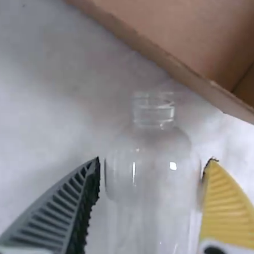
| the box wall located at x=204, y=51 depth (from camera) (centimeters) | 12.8 |
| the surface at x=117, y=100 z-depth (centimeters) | 12.9 |
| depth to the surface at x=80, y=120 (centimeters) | 12.8 |
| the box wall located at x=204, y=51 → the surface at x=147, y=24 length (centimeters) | 3.1 |
